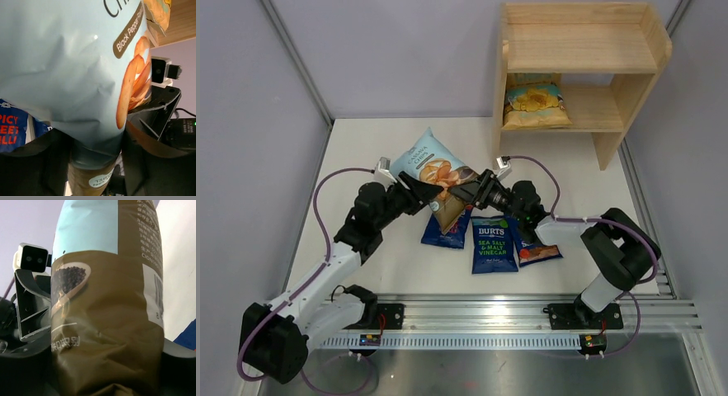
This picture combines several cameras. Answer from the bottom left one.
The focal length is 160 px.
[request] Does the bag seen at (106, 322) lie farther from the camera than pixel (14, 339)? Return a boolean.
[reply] false
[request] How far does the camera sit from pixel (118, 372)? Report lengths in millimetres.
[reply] It's roughly 61 mm from the lens.
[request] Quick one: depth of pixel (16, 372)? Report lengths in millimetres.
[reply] Somewhere near 49 mm.
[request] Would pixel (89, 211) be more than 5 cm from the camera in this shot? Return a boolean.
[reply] true
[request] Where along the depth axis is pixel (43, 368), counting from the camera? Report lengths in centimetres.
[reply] The depth is 6.2 cm.
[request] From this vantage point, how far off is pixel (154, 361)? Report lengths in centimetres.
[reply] I'd estimate 6.9 cm.
